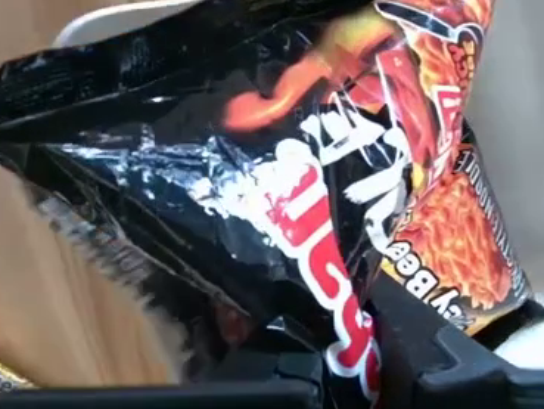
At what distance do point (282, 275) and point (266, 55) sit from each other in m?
0.037

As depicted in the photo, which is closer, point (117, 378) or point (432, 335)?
point (432, 335)

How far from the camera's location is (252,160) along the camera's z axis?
68mm

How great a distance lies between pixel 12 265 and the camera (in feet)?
0.852

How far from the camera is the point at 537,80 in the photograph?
0.556 feet

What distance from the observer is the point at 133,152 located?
68 millimetres

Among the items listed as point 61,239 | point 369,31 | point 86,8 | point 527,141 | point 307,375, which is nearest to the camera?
point 307,375

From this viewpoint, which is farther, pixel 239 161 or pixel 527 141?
pixel 527 141

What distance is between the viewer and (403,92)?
0.082 metres

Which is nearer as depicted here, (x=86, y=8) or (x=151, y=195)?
(x=151, y=195)

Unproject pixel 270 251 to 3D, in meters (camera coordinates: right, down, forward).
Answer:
(0.000, 0.006, 0.064)

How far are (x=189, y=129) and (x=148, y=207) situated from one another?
1.4 centimetres

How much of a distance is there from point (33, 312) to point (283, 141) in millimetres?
250

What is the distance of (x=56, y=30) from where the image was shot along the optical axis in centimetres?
20.6

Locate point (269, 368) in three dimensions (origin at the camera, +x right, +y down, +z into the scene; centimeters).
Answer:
(0.0, 2.1, 6.3)

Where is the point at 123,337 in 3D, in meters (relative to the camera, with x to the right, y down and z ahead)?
(-0.080, 0.072, 0.261)

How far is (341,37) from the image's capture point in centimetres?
8.1

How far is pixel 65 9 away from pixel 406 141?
17.7 centimetres

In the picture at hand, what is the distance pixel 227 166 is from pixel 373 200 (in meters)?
0.024

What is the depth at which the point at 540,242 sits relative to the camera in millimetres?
190

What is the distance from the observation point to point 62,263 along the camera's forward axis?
25.2 centimetres

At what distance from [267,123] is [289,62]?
1.3 centimetres

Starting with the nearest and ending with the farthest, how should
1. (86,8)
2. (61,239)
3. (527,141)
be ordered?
(527,141)
(86,8)
(61,239)
